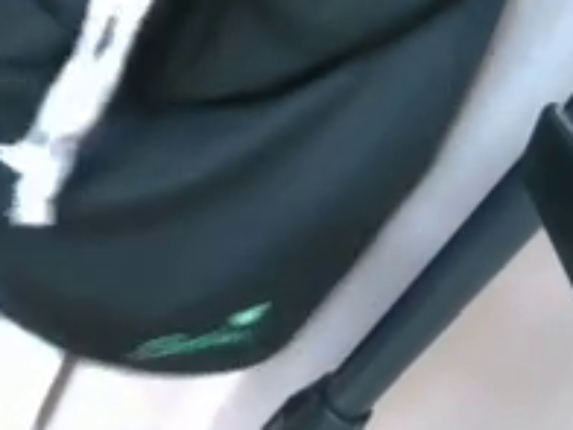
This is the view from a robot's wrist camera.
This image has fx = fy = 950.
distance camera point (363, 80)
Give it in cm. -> Approximately 48.3cm.
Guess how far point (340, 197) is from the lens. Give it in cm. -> Approximately 51.1cm.
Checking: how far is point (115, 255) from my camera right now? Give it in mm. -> Approximately 503mm.
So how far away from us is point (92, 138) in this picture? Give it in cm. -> Approximately 41.8cm.
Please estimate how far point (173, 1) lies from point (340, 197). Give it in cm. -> Approximately 17.6cm.
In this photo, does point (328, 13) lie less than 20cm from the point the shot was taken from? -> No.
